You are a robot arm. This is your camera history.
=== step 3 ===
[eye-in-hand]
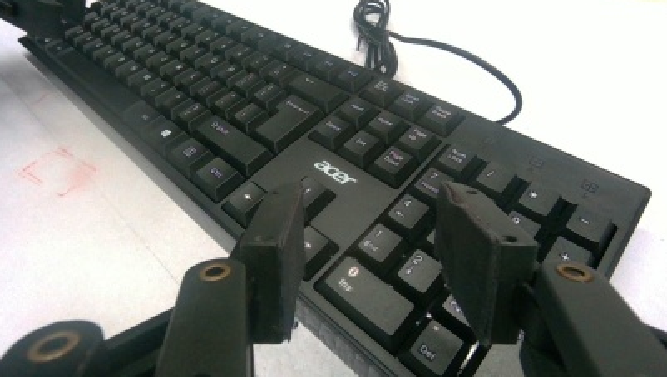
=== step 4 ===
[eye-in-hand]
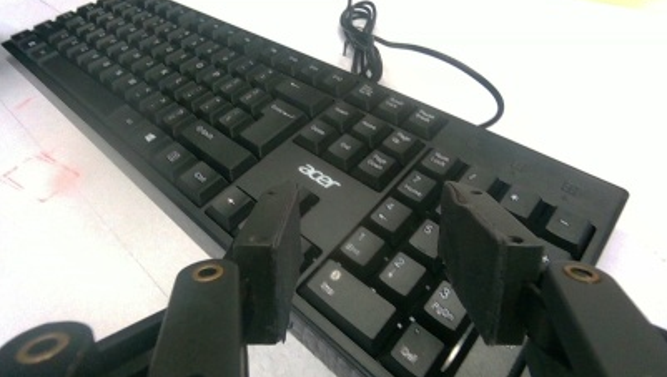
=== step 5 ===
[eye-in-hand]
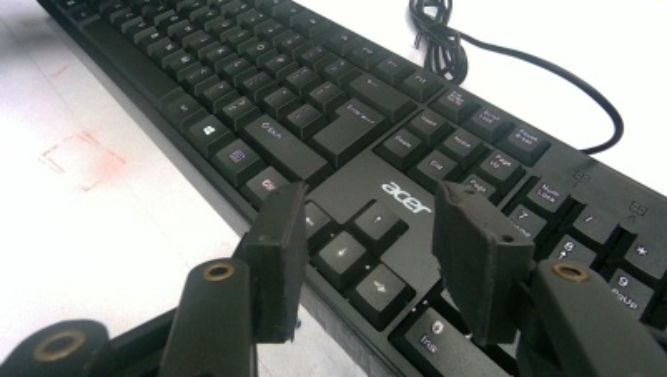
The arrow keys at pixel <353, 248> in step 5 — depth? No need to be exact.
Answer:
134 millimeters
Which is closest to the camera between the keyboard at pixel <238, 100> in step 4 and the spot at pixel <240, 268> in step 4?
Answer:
The spot at pixel <240, 268> in step 4
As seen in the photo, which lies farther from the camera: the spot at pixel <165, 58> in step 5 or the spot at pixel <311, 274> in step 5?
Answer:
The spot at pixel <165, 58> in step 5
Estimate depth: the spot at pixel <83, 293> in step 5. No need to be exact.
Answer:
146 millimeters
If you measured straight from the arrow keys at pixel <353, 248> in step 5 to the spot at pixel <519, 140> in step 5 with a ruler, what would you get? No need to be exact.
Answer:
91 millimeters
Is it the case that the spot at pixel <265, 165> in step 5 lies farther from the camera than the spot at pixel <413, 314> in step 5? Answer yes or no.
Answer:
Yes
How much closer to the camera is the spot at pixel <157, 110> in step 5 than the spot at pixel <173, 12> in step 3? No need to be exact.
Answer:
107 millimeters
